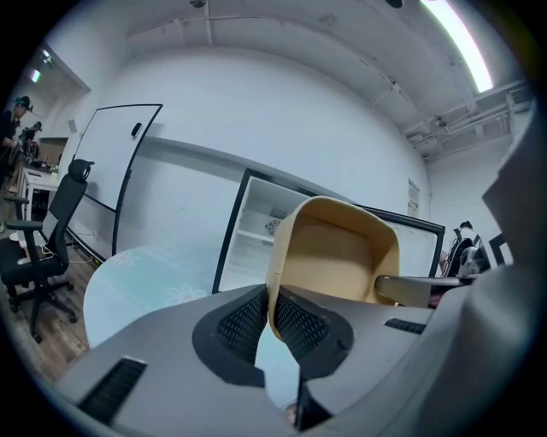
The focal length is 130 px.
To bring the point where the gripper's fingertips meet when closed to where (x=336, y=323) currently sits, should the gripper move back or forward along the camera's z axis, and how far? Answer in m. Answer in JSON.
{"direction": "back", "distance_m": 0.062}

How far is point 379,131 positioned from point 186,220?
7.258ft

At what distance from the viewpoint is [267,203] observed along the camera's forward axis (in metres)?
0.64

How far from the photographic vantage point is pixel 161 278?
1.261 ft

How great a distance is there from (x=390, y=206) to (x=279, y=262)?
1.65 metres

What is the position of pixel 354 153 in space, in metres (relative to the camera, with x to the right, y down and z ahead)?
(0.758, -0.622, 1.025)

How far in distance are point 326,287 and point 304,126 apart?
1192 mm

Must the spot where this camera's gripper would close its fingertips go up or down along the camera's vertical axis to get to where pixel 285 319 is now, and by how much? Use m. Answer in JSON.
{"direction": "down", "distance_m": 0.021}

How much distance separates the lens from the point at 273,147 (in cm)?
89.4

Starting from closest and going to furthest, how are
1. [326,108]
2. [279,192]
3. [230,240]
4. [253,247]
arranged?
1. [230,240]
2. [279,192]
3. [253,247]
4. [326,108]

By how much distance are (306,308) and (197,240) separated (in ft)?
3.43

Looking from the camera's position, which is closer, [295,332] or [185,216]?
[295,332]

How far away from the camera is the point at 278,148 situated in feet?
2.95

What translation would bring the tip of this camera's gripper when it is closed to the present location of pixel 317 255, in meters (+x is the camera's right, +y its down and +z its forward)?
(0.041, -0.012, 0.027)

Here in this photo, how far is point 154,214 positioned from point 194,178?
1.507ft

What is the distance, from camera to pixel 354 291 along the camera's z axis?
14.1 cm

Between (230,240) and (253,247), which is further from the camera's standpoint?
(253,247)

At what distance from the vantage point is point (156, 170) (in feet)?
2.79

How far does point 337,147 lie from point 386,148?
2.629ft

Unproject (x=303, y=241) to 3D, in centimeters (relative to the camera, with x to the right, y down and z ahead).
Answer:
(3.2, 2.5, 13.5)

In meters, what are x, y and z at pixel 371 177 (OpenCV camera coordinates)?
(0.962, -0.406, 1.066)

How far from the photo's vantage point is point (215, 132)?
2.665ft

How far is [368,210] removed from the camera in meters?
0.41

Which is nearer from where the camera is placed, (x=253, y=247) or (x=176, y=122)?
(x=253, y=247)

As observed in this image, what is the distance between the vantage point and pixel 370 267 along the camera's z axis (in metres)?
0.15

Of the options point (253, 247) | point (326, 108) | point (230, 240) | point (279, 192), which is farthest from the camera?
point (326, 108)

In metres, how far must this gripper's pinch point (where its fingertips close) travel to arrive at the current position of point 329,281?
0.07
